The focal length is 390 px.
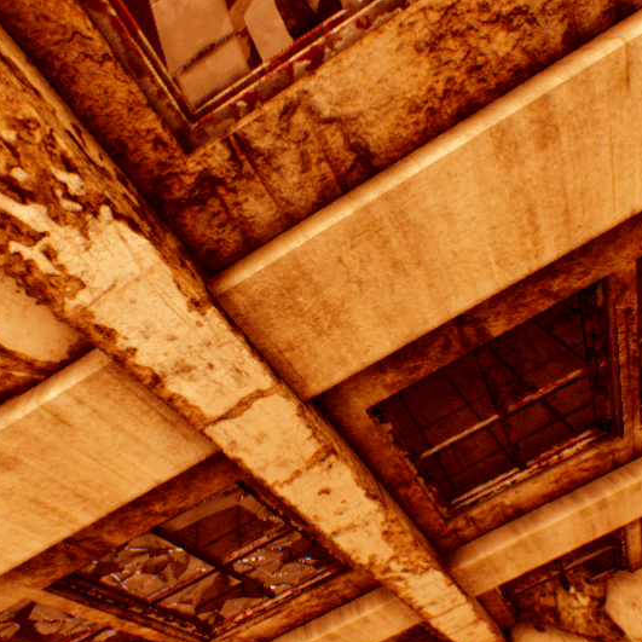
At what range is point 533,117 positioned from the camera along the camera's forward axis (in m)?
1.28

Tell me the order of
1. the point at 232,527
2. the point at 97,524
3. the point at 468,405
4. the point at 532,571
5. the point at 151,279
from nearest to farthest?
1. the point at 151,279
2. the point at 97,524
3. the point at 468,405
4. the point at 232,527
5. the point at 532,571

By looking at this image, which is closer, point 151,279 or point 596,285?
point 151,279

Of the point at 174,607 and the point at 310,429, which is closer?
the point at 310,429

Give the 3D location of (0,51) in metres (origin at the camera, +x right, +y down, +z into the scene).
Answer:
(-0.75, -0.63, 0.84)

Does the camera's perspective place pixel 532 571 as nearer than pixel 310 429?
No

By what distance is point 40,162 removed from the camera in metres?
0.93

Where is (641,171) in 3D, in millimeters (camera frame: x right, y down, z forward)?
(1197, -565, 1496)

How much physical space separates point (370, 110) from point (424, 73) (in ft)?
0.67

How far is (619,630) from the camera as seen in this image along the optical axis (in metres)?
4.29

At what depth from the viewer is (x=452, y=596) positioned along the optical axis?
10.4 feet

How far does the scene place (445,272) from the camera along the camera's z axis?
153cm

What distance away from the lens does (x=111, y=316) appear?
3.95ft

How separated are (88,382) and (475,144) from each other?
159cm

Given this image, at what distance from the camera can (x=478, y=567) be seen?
317cm

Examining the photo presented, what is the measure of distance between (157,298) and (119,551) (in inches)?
199

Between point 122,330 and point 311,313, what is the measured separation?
66 centimetres

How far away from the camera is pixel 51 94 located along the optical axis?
3.19ft

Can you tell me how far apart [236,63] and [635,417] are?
4.46m

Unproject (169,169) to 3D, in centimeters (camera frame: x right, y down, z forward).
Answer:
(-48, -48, 120)

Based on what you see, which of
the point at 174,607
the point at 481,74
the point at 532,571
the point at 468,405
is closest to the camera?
the point at 481,74

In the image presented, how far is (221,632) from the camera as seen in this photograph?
3150 mm

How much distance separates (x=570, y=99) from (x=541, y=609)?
5.44 meters
